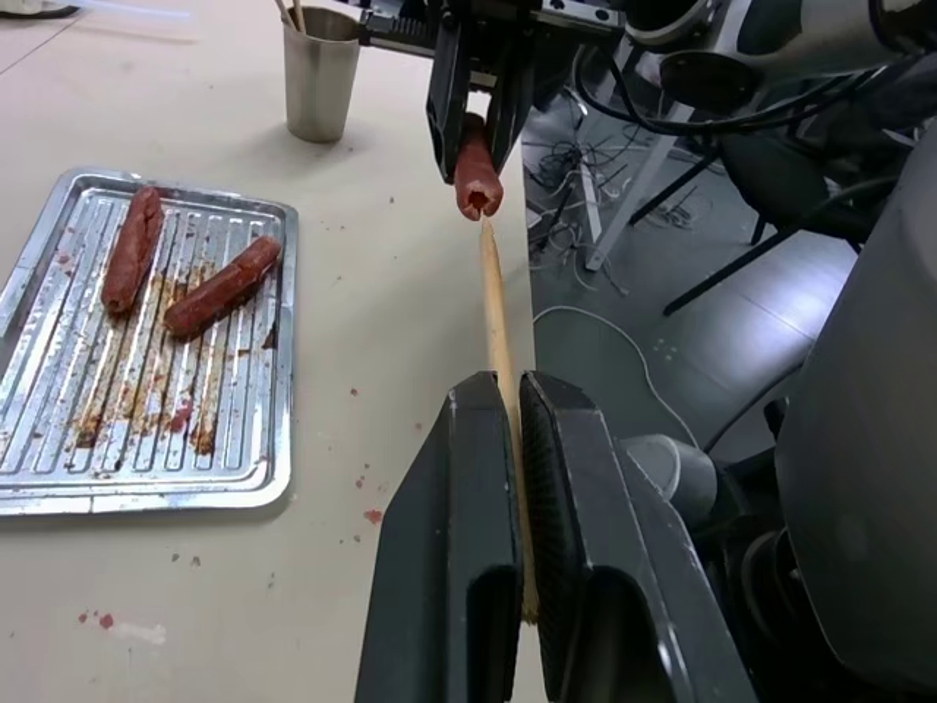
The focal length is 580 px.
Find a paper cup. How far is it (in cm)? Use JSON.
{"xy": [321, 78], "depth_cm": 43.1}
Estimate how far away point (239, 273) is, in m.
0.32
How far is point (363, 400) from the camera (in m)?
0.29
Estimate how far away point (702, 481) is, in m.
0.45
